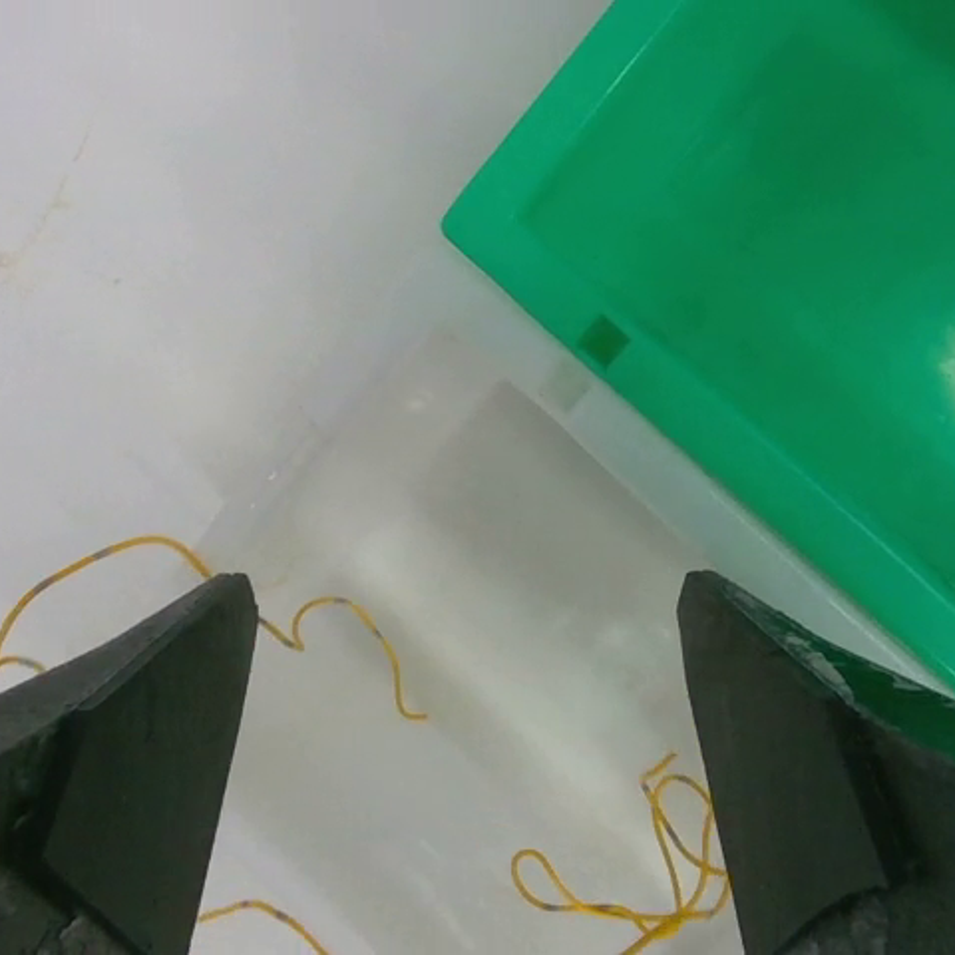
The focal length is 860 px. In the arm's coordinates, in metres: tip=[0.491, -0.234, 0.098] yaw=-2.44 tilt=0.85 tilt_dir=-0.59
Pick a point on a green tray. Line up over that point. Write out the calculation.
Green tray: pixel (900, 229)
Where the gripper would land: (559, 527)
Offset right in the image ≈ 0.080 m
Offset up in the image ≈ 0.071 m
Image right, in the arm's axes = (cos(yaw), sin(yaw)) = (cos(-2.44), sin(-2.44)) = (-0.764, -0.645)
Image up, in the arm's axes = (-sin(yaw), cos(yaw)) = (0.645, -0.764)
Move = offset right × image right + offset up × image up = 0.080 × (-0.764, -0.645) + 0.071 × (0.645, -0.764) = (-0.015, -0.106) m
Target = tip + move = (0.491, -0.234) + (-0.015, -0.106) = (0.476, -0.340) m
Distance to move = √((-0.015)² + (-0.106)²) = 0.107 m
Lined up already (within 0.02 m)? 0.107 ≥ 0.02, so no
